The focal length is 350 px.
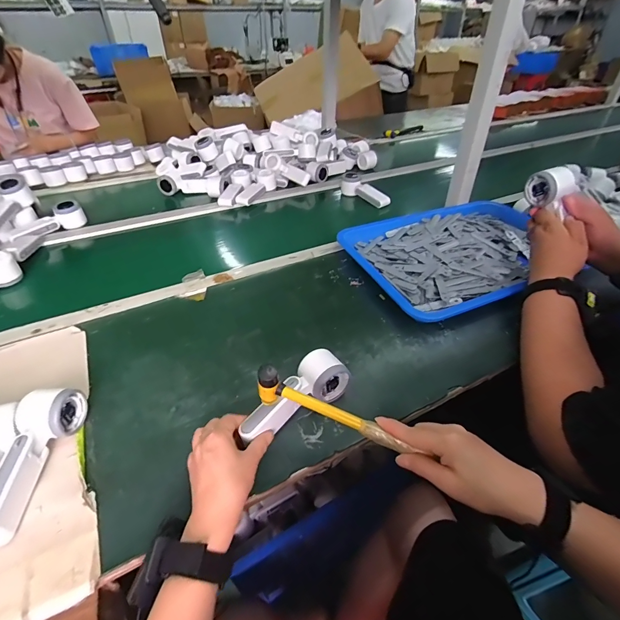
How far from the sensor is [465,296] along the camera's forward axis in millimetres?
644

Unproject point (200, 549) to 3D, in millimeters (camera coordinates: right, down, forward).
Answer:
(-92, 202, 297)

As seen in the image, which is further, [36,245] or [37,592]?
[36,245]

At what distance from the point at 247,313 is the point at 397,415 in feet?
1.017

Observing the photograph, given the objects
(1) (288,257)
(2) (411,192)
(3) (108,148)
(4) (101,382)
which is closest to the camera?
(4) (101,382)

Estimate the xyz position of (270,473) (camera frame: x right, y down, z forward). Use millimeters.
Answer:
(-46, 193, 413)

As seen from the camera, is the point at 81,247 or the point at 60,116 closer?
the point at 81,247

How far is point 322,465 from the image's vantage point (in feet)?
1.413

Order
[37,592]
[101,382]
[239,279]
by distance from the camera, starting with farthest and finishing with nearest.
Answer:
[239,279]
[101,382]
[37,592]

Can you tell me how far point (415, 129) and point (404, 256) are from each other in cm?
126.0

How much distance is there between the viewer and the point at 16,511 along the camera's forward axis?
370 millimetres

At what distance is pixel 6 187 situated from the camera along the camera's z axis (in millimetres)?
830

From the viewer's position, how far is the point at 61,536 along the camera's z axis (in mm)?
365

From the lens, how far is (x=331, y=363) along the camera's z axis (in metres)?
0.489

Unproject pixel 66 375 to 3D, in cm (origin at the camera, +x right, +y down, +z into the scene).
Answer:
(-36.4, 9.7, 52.6)

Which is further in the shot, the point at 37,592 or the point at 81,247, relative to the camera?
the point at 81,247

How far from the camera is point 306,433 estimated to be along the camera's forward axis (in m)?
0.457

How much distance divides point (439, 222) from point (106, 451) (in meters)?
0.776

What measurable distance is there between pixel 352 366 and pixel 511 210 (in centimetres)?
65.3

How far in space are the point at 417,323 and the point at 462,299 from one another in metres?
0.108

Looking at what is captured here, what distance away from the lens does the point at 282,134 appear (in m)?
1.167

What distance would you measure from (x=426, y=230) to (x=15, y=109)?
5.090 ft

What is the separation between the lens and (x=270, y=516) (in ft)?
2.413
